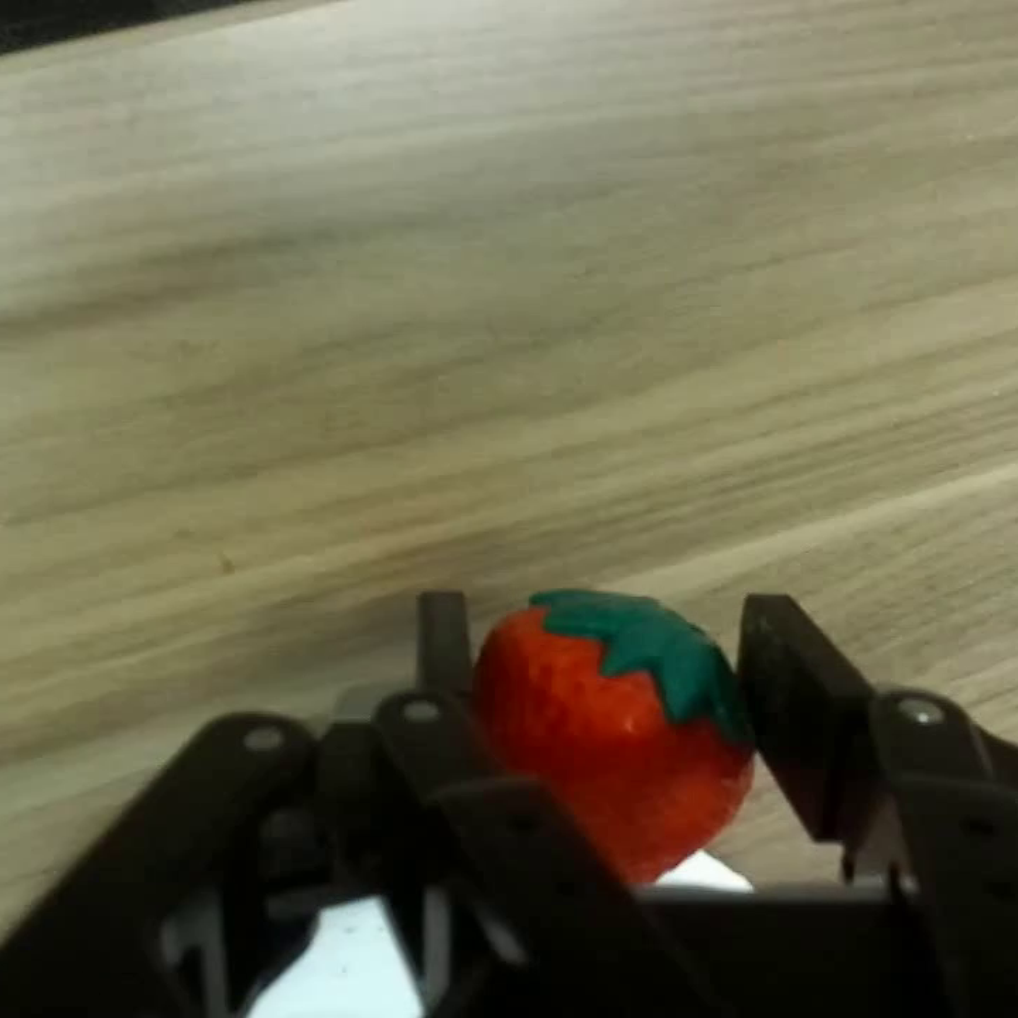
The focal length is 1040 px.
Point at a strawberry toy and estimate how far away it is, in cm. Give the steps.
Position in the image: (601, 735)
Edges: (517, 611), (729, 820)
Size in pixels = √((729 - 517)² + (820 - 611)²) = 298 px
True size ≈ 4.4 cm
Depth = focal length · true size / size in pixels = 1040 · 4.4 / 298 = 15.4 cm
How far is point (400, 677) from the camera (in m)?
0.215
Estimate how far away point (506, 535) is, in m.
0.211
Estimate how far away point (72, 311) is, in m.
0.176
